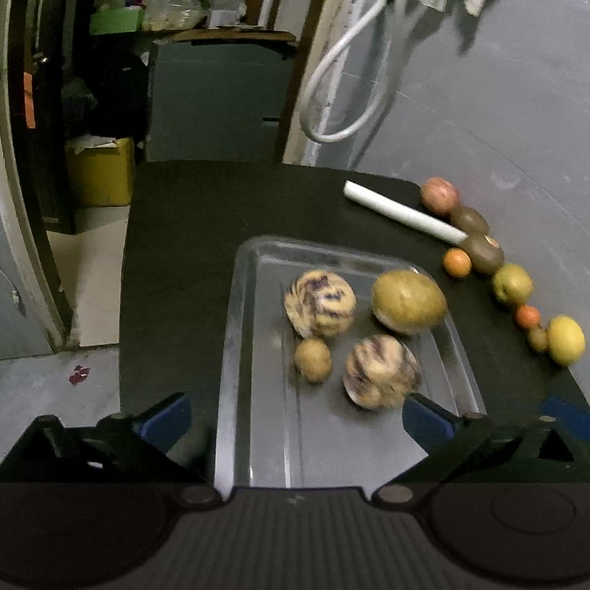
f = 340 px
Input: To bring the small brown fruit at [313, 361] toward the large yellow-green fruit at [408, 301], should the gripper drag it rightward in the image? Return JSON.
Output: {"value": "yes"}
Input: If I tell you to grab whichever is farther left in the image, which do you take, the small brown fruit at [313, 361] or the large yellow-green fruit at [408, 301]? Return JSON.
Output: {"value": "the small brown fruit"}
